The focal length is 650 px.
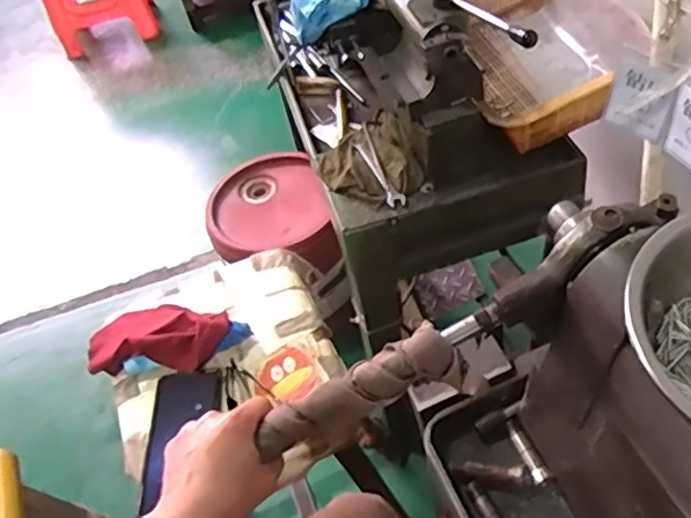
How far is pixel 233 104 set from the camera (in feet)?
8.12

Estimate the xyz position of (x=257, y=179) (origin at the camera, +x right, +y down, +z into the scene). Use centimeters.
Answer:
(-19.9, -18.9, 154.0)

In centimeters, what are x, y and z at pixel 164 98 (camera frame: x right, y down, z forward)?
(-69.1, -63.2, 259.7)

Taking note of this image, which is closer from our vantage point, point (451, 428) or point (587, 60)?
point (451, 428)

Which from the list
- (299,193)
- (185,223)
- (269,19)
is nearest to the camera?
(269,19)

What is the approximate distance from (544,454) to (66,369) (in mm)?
1397

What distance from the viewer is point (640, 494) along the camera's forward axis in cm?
48.8

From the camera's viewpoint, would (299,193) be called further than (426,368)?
Yes

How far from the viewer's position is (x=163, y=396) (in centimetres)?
81.4

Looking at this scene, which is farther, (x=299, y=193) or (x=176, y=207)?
(x=176, y=207)

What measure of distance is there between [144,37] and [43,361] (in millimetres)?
1507

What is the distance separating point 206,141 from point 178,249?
647 millimetres

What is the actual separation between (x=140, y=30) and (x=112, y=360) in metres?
2.20

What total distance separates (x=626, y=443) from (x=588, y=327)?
0.09m

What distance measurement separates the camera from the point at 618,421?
1.618ft

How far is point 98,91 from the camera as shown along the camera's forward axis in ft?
8.76

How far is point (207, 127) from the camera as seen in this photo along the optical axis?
2.45 m

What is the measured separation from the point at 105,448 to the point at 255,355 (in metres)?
0.95

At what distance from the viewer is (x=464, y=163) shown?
0.91 metres

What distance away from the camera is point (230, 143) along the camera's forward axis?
2.43 m

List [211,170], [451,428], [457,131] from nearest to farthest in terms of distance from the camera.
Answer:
1. [451,428]
2. [457,131]
3. [211,170]

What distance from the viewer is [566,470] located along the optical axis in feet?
2.06

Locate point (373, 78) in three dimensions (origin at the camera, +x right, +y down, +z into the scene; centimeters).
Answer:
(5.1, -31.8, 111.8)
